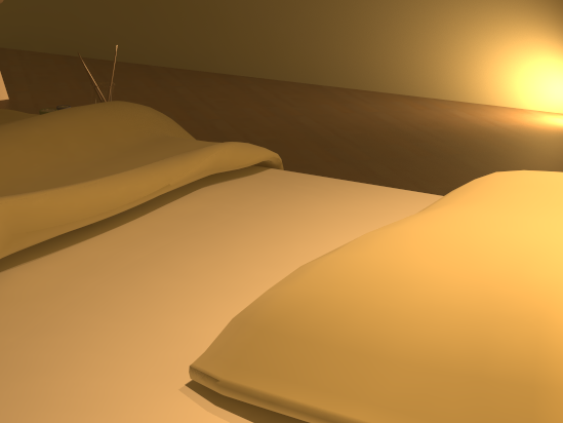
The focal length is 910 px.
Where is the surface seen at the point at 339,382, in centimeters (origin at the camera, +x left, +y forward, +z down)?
(-6, 92, 17)

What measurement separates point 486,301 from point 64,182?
3.16 feet

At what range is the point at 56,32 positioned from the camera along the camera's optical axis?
562cm

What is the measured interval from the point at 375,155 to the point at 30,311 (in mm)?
2428

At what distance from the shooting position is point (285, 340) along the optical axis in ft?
3.22

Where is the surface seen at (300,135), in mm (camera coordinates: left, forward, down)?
(-82, 3810, -321)

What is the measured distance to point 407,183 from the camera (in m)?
3.17

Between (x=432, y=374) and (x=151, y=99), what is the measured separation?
12.2 feet

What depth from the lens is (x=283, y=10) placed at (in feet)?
16.0

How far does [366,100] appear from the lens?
4550mm

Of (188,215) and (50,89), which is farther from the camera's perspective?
(50,89)

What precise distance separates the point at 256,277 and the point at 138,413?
0.39m

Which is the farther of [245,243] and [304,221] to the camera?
[304,221]

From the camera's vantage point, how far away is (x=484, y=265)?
37.6 inches

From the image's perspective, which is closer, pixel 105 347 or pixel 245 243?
pixel 105 347

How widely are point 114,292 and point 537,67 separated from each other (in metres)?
3.50

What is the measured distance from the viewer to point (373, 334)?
94 centimetres

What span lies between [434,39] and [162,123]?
9.12ft

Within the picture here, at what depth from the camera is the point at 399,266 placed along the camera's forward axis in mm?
1000

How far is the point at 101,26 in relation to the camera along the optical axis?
17.9ft

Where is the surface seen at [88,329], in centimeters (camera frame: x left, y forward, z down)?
(24, 117, 15)

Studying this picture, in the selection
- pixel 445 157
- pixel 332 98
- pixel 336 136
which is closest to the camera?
pixel 445 157

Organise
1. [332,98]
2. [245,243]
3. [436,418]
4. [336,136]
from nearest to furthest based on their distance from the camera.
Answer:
1. [436,418]
2. [245,243]
3. [336,136]
4. [332,98]
